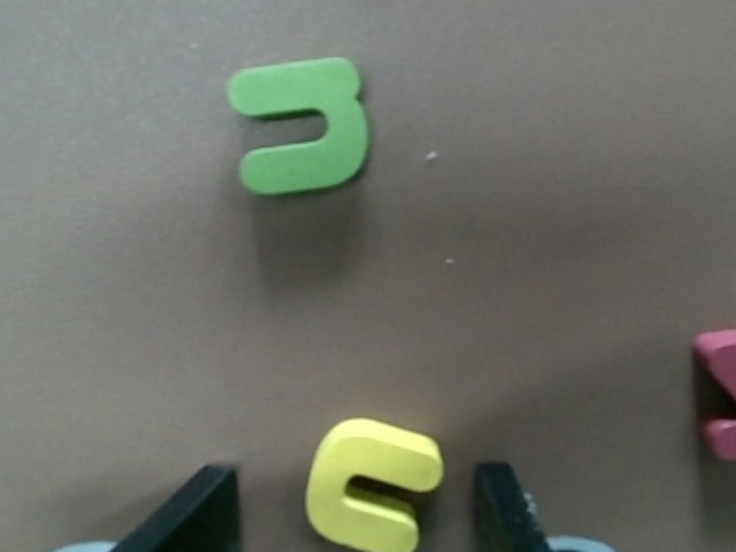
**Question:** Depth to the spot at 106,169, please.
[A] 93 mm
[B] 216 mm
[C] 141 mm
**Answer:** C

**Question:** In this picture, how far from the camera is the spot at 183,150?
[A] 302 mm
[B] 31 mm
[C] 66 mm
[D] 141 mm
**Answer:** D

**Question:** Depth of the spot at 275,391 from the viewer?
[A] 264 mm
[B] 150 mm
[C] 85 mm
**Answer:** B

